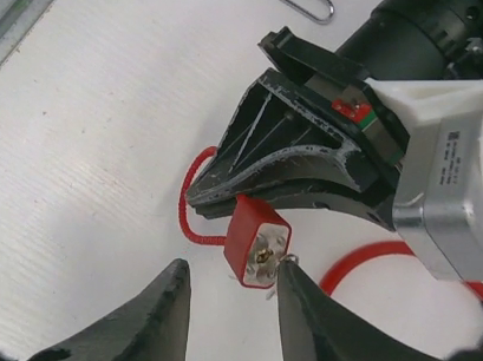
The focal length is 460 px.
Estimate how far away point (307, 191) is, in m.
0.219
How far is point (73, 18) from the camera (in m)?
0.336
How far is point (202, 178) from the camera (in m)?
0.259
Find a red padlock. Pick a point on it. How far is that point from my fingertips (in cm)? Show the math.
Where the fingertips would meet: at (234, 271), depth ~ 14.9 cm
Red padlock: at (256, 245), depth ~ 20.1 cm
Ahead = object depth - fingertip depth = 20.1 - 14.9 = 5.2 cm
Right of the fingertips ~ 0.9 cm
Down from the fingertips ~ -0.5 cm
Straight-line distance = sqrt(ahead**2 + right**2 + down**2) = sqrt(5.2**2 + 0.9**2 + (-0.5)**2) = 5.3 cm
